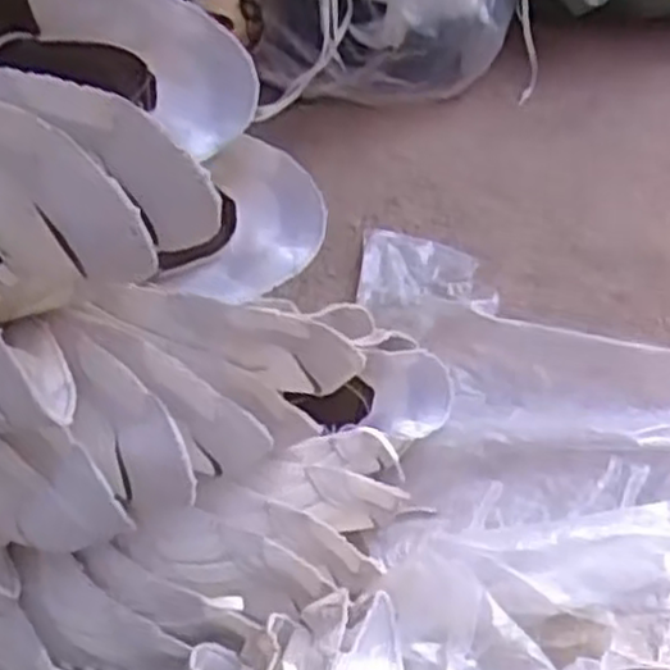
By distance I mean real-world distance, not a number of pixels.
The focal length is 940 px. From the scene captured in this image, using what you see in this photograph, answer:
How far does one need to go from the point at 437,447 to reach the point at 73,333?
1.120 feet

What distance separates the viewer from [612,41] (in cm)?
125.3

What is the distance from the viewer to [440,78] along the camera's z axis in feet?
3.751

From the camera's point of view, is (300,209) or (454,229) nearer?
(300,209)

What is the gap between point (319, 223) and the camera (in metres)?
0.715

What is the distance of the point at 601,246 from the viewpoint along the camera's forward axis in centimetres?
98.4

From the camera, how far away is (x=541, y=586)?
658mm

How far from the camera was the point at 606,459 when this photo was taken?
768mm

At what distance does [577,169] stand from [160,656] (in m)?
0.753

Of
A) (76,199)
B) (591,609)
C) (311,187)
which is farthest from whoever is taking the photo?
(311,187)

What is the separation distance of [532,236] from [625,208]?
0.129 metres

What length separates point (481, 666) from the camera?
24.99 inches

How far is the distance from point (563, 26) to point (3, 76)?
959 mm

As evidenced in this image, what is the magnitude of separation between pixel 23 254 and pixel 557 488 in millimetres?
472

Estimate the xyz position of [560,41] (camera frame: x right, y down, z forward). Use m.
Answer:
(0.305, -0.397, 1.244)

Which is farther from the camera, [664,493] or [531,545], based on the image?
[664,493]

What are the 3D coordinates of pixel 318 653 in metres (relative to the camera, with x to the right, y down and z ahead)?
(-0.009, 0.180, 0.532)

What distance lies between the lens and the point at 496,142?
3.747ft

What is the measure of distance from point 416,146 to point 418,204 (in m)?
0.120

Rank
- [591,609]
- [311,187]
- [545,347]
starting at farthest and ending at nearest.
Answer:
[545,347], [311,187], [591,609]

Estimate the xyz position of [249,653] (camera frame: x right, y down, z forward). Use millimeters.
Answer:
(-52, 194, 577)

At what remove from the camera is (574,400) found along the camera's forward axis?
817 mm

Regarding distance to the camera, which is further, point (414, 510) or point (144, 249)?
point (414, 510)
